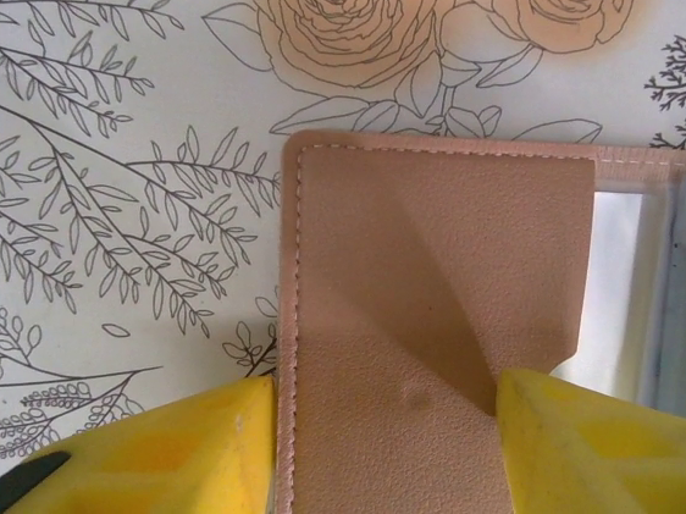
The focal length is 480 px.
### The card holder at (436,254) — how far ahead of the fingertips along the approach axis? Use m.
0.01 meters

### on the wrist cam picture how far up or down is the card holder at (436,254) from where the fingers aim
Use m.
up: 0.03 meters

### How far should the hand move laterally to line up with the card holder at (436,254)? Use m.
right: 0.01 meters

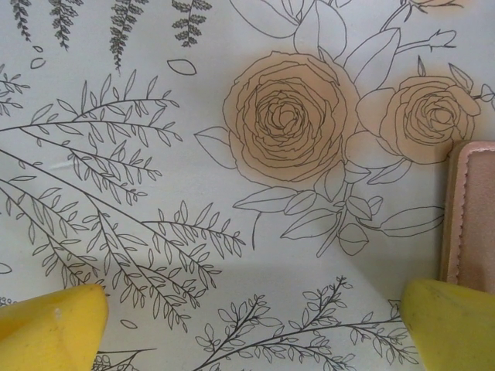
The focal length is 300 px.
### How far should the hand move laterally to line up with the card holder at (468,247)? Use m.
right: 0.06 meters

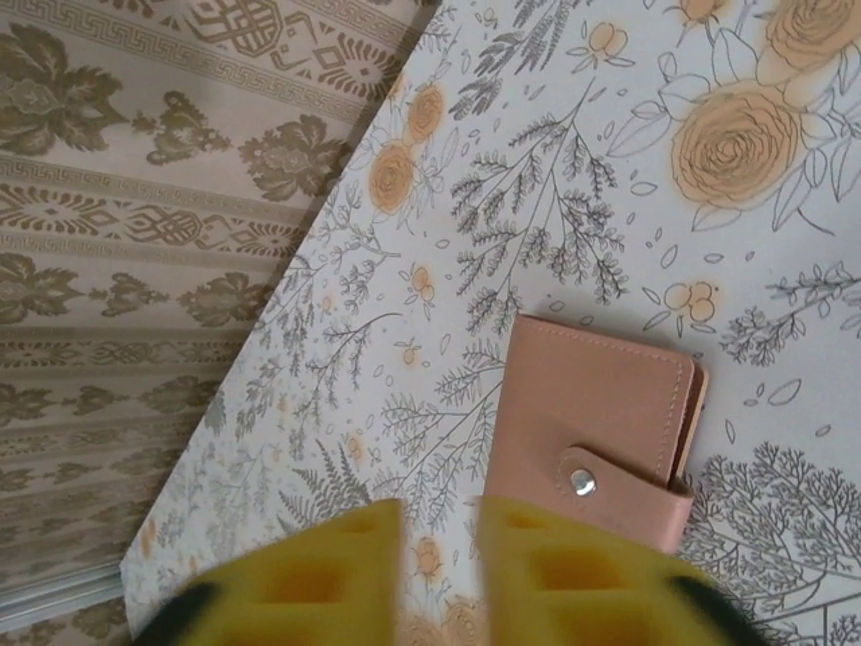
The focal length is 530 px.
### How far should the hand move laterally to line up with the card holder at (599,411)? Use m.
right: 0.06 meters

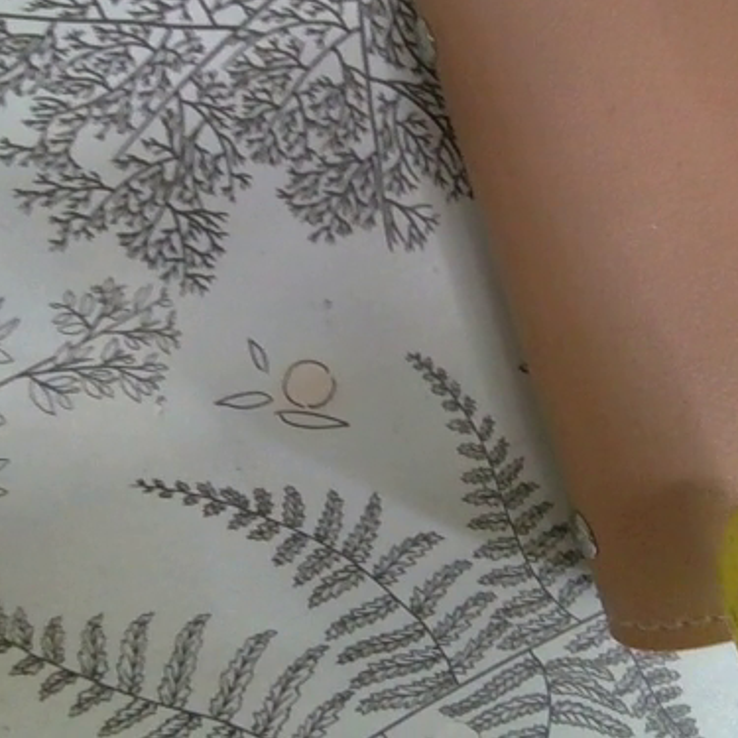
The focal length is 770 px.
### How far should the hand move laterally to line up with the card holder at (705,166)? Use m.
right: 0.05 meters

